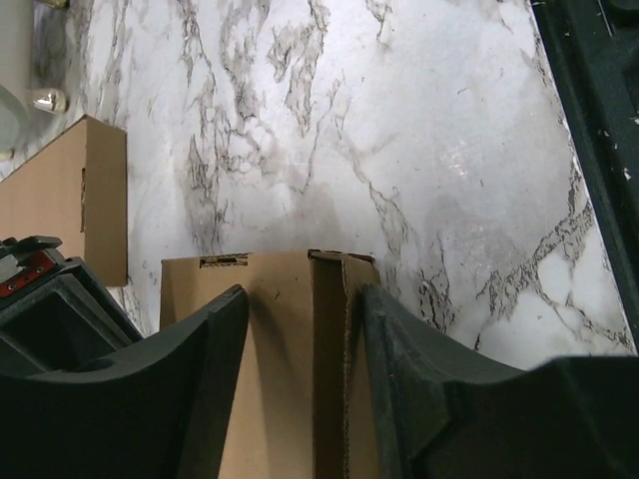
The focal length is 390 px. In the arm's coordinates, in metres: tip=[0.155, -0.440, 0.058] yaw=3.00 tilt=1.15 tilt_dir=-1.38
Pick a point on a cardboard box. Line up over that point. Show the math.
Cardboard box: pixel (301, 424)
Going straight down, the gripper lands at: (304, 293)
Gap right in the picture ~ 0.003 m
Gap up in the picture ~ -0.045 m
Picture right, in the arm's axes = (cos(yaw), sin(yaw)) = (cos(3.00), sin(3.00)) = (-0.990, 0.141)
Picture up, in the arm's axes = (-sin(yaw), cos(yaw)) = (-0.141, -0.990)
Move = gap right * picture right + gap up * picture up = 0.003 * (-0.990, 0.141) + (-0.045) * (-0.141, -0.990) = (0.003, 0.045) m
New position = tip + move = (0.155, -0.440) + (0.003, 0.045) = (0.158, -0.395) m
Distance to move = sqrt(0.003**2 + 0.045**2) = 0.045 m
Lined up to begin with (within 0.02 m)? 0.045 >= 0.02, so no
